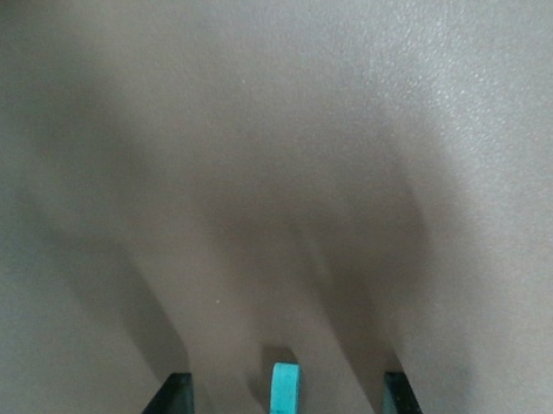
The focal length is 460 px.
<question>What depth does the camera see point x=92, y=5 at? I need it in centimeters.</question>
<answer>Close to 14.2 cm.</answer>
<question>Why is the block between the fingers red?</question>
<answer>It isn't red; it's teal.</answer>
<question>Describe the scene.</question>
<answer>A plain, greyish surface fills most of the view, with soft shadows falling across it. A small teal block sits at the bottom edge, between two dark gripper fingertips.</answer>
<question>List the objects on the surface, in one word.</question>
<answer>Block</answer>
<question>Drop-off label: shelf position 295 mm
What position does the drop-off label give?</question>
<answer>The drop-off label gives a shelf position of 295 mm.</answer>
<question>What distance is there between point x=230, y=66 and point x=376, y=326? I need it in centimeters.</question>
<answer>Just about 9.2 cm.</answer>
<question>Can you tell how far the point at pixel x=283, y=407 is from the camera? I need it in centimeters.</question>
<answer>Approximately 14.4 cm.</answer>
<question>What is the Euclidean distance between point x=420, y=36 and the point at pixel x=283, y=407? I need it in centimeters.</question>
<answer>roughly 12.0 cm</answer>
